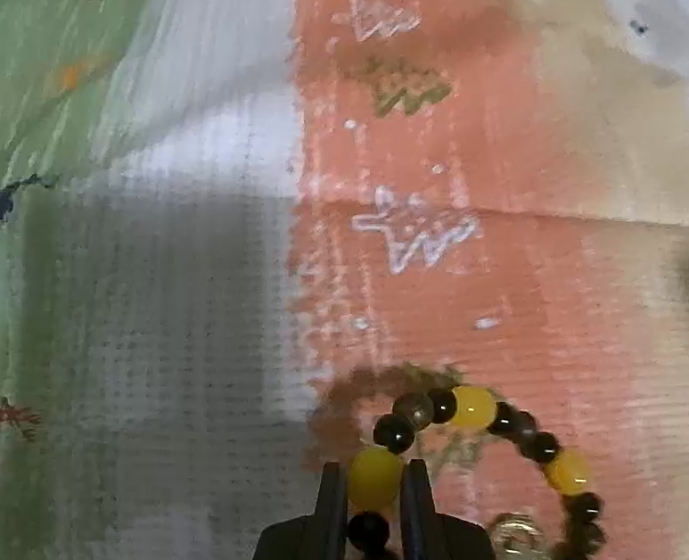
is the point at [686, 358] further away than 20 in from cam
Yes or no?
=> no
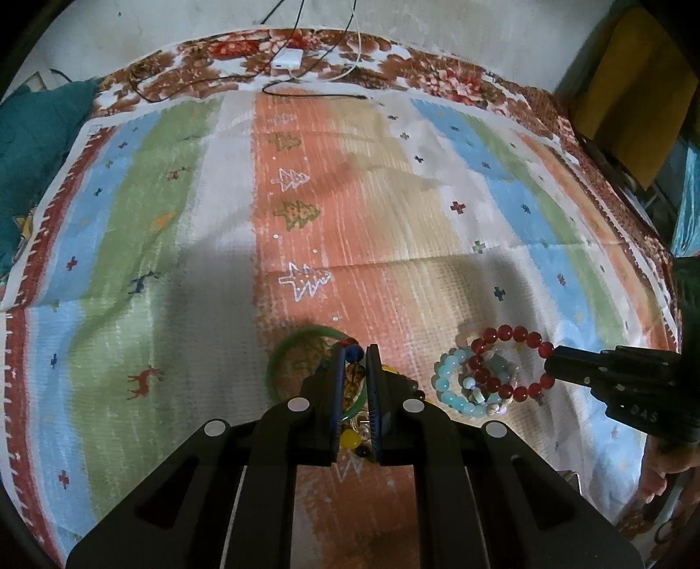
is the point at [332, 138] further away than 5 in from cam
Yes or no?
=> yes
